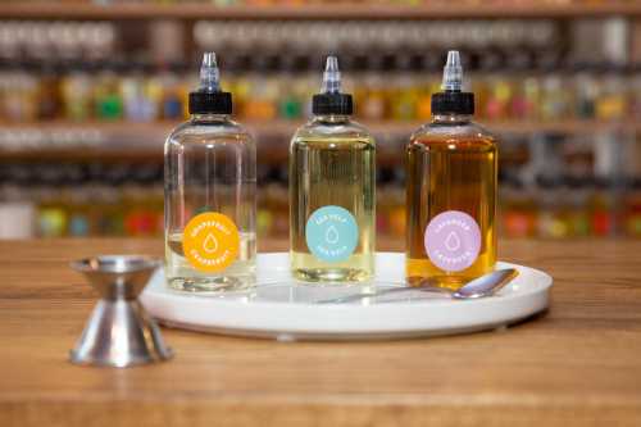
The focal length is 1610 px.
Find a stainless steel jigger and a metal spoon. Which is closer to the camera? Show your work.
Stainless steel jigger: at (119, 314), depth: about 101.6 cm
Metal spoon: at (460, 294), depth: about 116.9 cm
Comparison: 101.6 < 116.9
Closer: stainless steel jigger
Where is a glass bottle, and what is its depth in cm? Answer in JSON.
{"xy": [450, 190], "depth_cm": 121.8}
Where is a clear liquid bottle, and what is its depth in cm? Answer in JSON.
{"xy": [210, 194], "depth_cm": 122.5}
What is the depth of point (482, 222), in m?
1.214
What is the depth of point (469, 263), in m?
1.198
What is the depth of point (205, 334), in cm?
110.5
